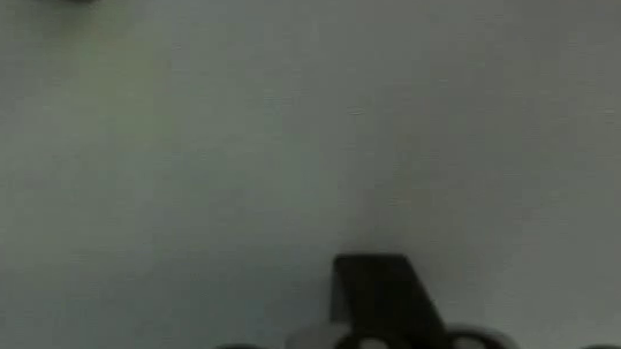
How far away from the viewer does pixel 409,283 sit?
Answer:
Roughly 155 millimeters
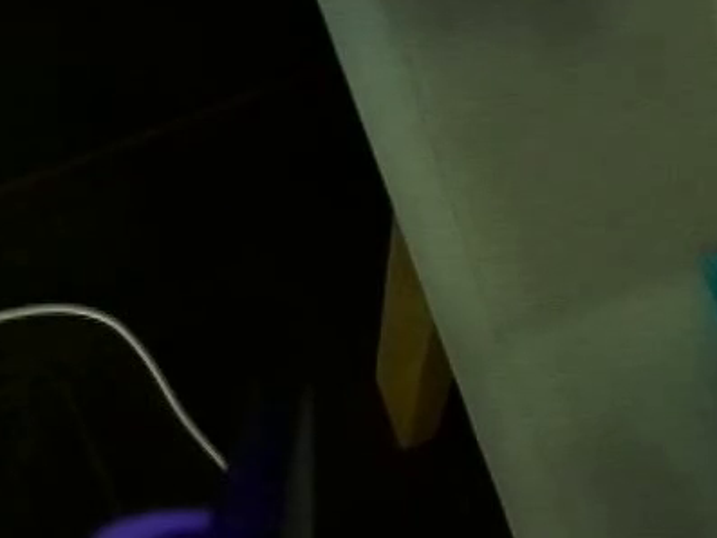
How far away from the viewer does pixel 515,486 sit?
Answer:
Roughly 1007 millimeters
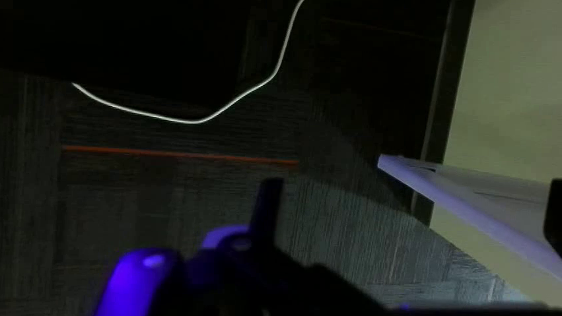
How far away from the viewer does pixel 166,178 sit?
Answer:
Roughly 1415 millimeters
